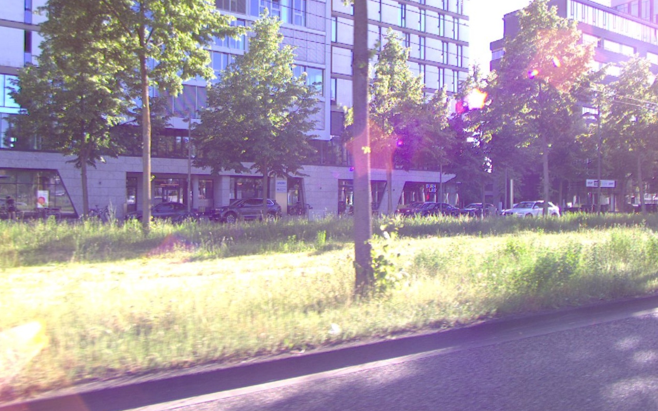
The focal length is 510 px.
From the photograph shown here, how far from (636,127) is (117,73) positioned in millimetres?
29880

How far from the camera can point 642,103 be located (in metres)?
32.2

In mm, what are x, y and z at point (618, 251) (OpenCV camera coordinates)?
(5948, 906, 10975)

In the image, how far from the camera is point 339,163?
50524mm

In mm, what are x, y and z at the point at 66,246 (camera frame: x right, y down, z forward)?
(-6294, 959, 11939)

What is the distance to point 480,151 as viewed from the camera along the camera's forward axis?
40218mm

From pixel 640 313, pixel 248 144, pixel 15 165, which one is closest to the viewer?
pixel 640 313

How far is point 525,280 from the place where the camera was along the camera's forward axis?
21.9ft

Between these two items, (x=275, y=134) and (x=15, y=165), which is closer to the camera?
(x=275, y=134)

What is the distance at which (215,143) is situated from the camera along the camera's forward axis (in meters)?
29.2

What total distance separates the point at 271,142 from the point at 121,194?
15.6 metres

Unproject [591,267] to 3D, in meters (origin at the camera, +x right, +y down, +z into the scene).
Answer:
(3.83, 0.87, 7.79)

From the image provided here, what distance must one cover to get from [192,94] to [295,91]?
1295 cm

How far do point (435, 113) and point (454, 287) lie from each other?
28941 mm

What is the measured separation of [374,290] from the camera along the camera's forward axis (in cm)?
627

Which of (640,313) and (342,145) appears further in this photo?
(342,145)

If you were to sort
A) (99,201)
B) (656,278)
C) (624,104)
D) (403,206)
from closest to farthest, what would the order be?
(656,278), (624,104), (99,201), (403,206)

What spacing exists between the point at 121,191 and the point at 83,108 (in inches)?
630

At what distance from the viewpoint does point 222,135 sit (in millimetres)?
28389

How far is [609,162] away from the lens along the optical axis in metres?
52.0

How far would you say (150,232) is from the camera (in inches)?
576

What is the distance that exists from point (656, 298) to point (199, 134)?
25.8 meters
